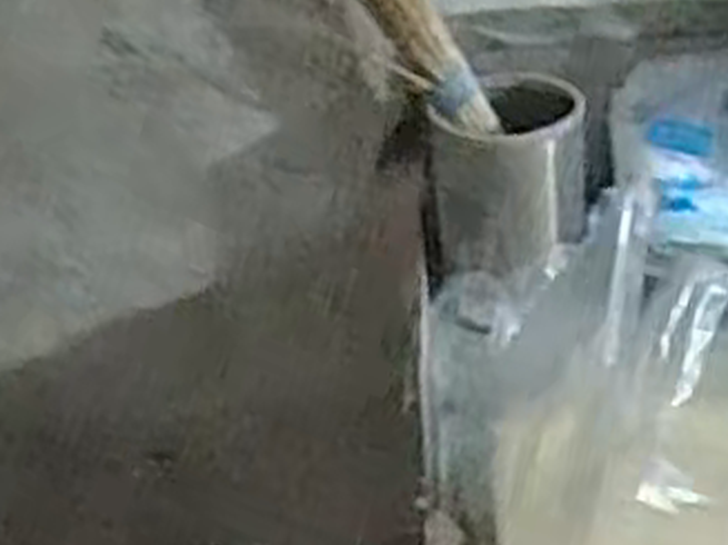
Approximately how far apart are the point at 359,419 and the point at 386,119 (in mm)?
323

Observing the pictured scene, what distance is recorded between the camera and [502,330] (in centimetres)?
92.0

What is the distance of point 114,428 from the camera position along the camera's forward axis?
115.0 cm

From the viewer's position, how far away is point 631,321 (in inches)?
25.47

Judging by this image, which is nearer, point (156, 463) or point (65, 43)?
point (65, 43)

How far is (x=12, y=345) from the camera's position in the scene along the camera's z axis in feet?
3.552

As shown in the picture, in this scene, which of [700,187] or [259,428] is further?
[259,428]

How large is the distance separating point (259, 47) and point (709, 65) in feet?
0.977

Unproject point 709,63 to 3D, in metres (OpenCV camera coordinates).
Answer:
(0.227, -0.138, 0.932)

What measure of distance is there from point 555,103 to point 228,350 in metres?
0.354

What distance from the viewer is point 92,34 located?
0.958m

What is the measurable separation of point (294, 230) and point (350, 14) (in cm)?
20.5

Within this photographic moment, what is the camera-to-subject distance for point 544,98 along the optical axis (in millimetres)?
916

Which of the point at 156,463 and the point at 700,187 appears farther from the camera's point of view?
the point at 156,463

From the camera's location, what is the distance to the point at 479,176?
0.897m

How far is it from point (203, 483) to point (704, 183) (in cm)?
50.0

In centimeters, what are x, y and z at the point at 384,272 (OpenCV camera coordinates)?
(1.5, 0.0, 109.4)

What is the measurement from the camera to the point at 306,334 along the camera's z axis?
3.714 feet

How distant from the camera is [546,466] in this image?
2.349 feet

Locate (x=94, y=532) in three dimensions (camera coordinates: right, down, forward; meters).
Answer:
(-0.223, 0.215, 1.190)

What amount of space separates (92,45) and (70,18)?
0.95 inches
